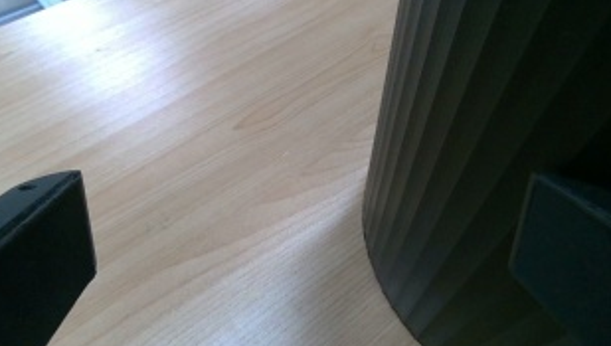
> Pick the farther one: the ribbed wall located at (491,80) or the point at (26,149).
The point at (26,149)
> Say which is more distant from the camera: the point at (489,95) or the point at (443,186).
The point at (443,186)
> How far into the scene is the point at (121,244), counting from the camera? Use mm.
220 mm
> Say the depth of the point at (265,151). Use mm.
263 mm
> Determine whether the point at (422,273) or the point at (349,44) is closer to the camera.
The point at (422,273)
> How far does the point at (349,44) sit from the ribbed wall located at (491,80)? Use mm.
252 mm
